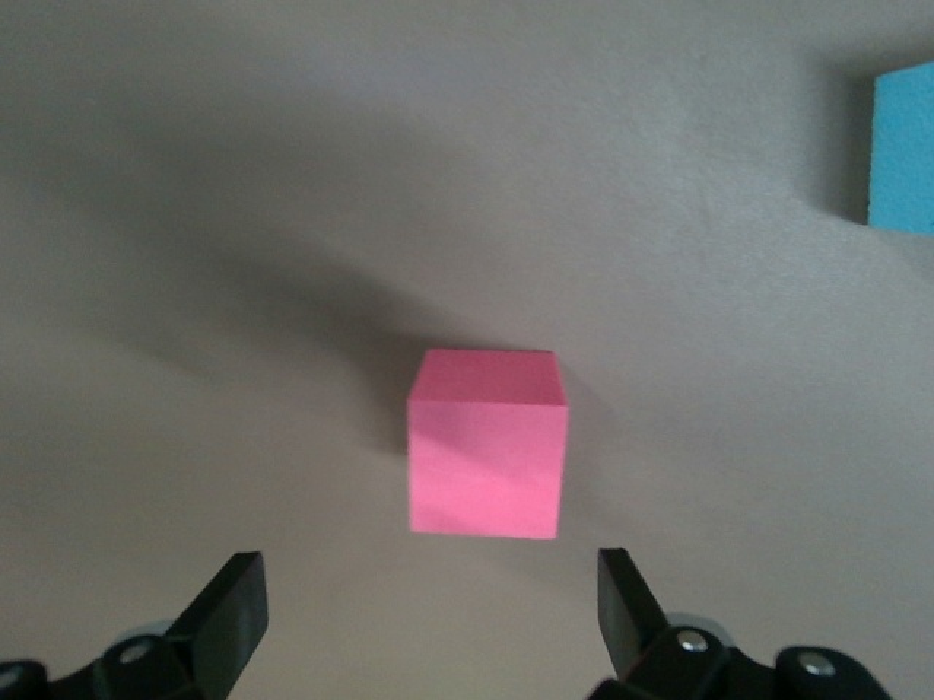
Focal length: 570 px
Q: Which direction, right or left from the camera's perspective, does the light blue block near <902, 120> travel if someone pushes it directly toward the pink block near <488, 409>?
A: left
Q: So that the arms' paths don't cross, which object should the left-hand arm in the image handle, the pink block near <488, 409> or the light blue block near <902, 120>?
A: the pink block
